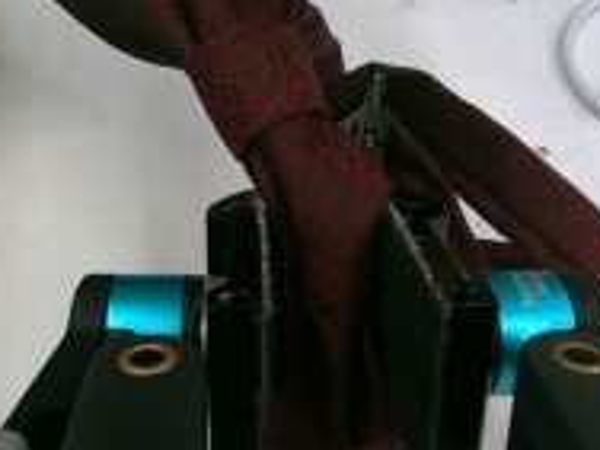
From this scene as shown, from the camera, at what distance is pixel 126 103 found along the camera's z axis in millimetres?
347

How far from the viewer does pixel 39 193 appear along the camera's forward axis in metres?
0.310

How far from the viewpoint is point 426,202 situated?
10.0 cm

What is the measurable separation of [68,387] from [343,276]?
4.0 centimetres

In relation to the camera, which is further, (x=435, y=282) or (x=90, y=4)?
(x=90, y=4)

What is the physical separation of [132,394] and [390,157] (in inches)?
3.02

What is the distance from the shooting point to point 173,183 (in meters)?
0.308

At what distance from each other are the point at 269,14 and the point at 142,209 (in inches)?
7.88

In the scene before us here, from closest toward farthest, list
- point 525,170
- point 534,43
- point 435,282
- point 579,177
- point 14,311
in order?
point 435,282
point 525,170
point 14,311
point 579,177
point 534,43

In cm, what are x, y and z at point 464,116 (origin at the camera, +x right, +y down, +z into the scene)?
(2.5, -1.7, 11.1)

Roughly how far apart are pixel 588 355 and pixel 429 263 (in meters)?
0.020

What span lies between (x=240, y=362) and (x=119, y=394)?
0.018 metres

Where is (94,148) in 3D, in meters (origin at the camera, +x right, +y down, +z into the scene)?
(-0.099, -0.037, 0.328)

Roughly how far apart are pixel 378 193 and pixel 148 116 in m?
0.260

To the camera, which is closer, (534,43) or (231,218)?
(231,218)

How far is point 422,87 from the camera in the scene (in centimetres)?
11.7

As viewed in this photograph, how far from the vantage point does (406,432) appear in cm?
8.6

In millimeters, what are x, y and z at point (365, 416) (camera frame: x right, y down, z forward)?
(9, 26, 95)

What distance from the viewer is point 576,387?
2.63 inches

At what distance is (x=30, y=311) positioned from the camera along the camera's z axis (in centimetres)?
26.8

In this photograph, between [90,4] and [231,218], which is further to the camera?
[90,4]

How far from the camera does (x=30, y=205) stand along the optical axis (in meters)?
0.305

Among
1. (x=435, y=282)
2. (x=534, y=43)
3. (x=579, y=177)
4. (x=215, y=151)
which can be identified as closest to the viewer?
(x=435, y=282)
